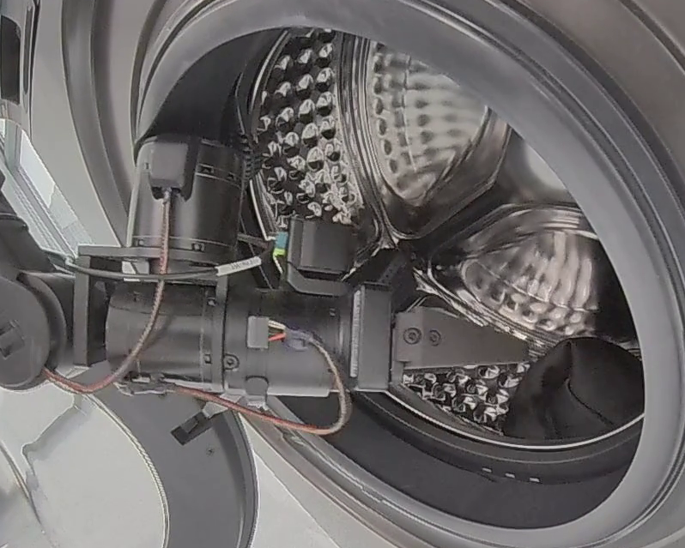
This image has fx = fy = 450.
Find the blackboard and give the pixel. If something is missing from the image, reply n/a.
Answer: n/a
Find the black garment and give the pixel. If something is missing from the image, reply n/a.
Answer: column 585, row 388
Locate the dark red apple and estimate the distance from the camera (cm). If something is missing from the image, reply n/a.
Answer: n/a
